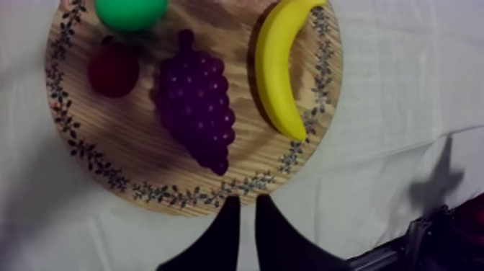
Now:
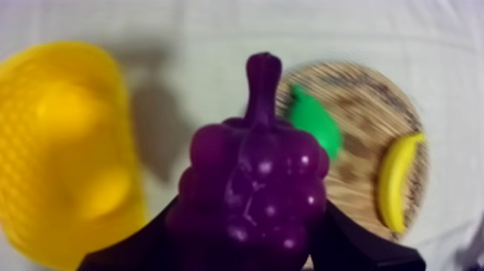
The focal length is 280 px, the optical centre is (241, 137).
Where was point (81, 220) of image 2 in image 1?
out of view
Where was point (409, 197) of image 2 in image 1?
[316, 91]
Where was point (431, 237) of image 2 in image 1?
[366, 158]
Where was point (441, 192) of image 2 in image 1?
[374, 92]
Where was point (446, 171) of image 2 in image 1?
[378, 63]
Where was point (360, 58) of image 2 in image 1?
out of view
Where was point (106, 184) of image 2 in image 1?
out of view
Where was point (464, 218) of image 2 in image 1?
[416, 137]
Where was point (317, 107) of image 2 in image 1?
out of view
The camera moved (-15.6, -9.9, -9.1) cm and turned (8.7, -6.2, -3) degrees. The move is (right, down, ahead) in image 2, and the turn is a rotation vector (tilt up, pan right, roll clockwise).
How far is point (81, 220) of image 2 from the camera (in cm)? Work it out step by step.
Same point in image 1: out of view, so can't triangulate
Depth by eye: about 33.5 cm
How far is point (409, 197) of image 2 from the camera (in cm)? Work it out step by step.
Same point in image 1: (316, 91)
Lens distortion: too large to triangulate
Depth by eye: about 38.6 cm
